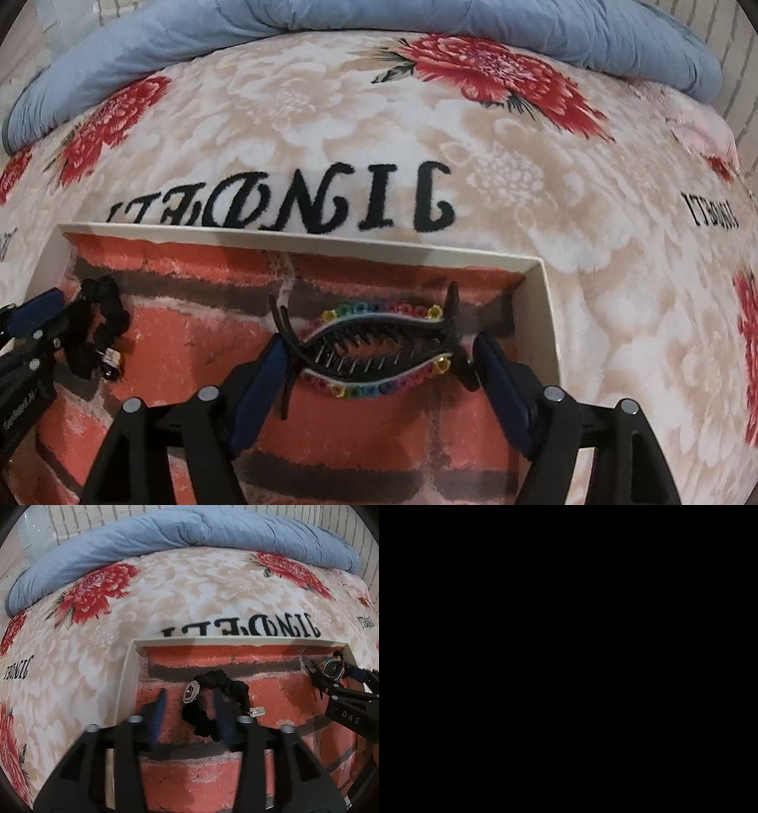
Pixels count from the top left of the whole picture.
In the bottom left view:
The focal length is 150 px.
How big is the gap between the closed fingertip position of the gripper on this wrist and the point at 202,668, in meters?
0.04

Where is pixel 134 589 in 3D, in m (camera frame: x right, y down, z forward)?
(-0.107, -0.128, 0.250)

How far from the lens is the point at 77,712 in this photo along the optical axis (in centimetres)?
12.7

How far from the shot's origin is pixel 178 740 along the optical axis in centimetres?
11.7

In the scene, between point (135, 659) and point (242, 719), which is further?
point (135, 659)

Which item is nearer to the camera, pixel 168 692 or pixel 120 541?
pixel 168 692

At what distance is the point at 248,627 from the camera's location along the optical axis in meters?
0.18

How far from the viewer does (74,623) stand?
0.21 metres

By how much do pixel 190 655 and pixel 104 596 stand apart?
23.2 cm

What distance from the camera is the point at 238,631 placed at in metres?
0.18

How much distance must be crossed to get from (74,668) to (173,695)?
148mm

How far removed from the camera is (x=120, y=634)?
0.618ft

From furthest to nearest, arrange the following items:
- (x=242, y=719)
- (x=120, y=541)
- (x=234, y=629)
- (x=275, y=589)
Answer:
(x=120, y=541) → (x=275, y=589) → (x=234, y=629) → (x=242, y=719)

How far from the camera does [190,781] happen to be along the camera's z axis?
0.313ft

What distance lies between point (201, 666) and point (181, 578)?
19.2 cm

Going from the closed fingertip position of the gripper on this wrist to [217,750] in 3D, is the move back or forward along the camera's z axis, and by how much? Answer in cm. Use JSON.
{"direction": "back", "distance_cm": 1.9}

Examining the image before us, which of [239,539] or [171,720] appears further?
[239,539]

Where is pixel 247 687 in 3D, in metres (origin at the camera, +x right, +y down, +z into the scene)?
(0.054, 0.029, 0.127)

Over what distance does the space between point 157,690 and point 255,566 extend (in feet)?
1.21

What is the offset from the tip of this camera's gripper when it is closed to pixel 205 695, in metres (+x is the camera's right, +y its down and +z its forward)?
(0.015, 0.003, 0.008)

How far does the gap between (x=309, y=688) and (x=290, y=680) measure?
1.36 inches

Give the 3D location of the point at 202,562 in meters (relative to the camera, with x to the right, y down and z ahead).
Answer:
(0.030, -0.224, 0.299)

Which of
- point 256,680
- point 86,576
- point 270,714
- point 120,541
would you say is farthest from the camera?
point 86,576

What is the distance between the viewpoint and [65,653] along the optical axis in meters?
0.17

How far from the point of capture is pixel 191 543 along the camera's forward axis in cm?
35.6

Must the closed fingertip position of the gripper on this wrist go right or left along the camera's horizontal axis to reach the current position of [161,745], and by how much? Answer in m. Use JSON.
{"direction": "left", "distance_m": 0.026}

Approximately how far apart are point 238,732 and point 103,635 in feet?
0.69
